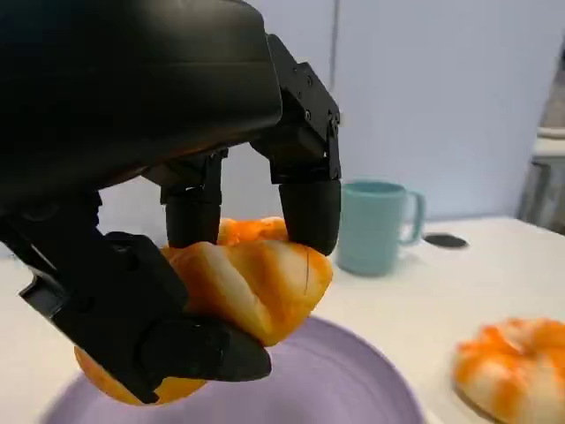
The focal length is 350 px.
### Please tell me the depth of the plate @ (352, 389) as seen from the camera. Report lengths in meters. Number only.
0.223

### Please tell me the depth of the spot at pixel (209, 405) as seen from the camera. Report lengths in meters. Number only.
0.212

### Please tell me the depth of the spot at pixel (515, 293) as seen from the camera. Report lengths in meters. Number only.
0.359

